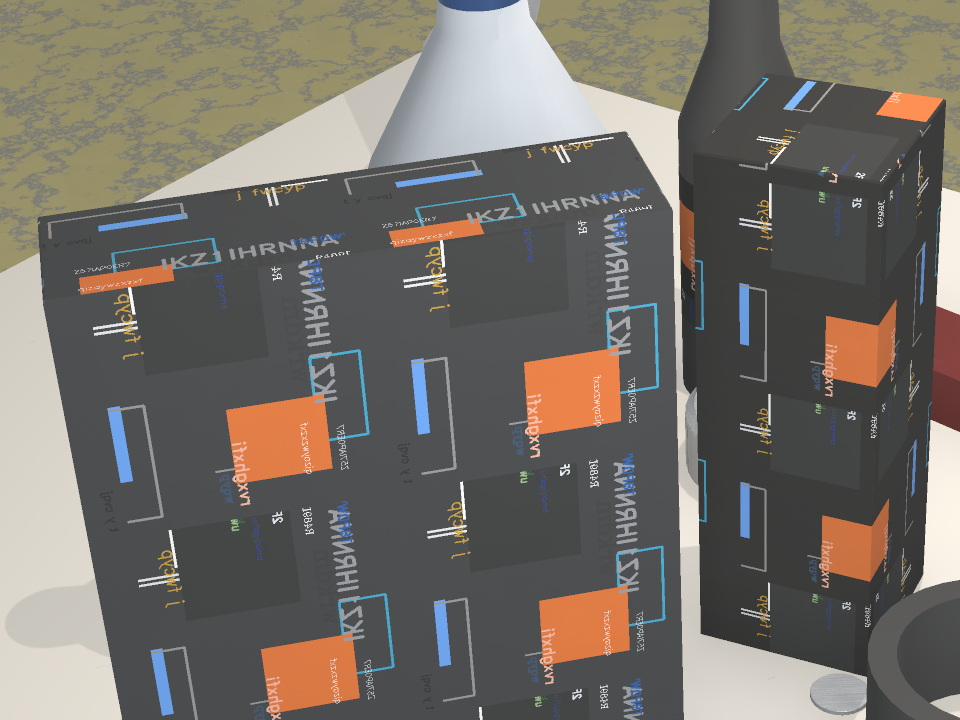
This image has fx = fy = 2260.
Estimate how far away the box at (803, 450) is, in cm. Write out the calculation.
Physical size: about 23.2 cm
Endpoints: (794, 657), (821, 81)
Apparent size = sqrt((821 - 794)^2 + (657 - 81)^2) = 577 px
Distance = focal length * physical size / apparent size = 2260 * 23.2 / 577 = 90.9 cm
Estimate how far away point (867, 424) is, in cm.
83.9
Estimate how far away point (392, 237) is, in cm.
67.5
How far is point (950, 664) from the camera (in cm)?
88.0
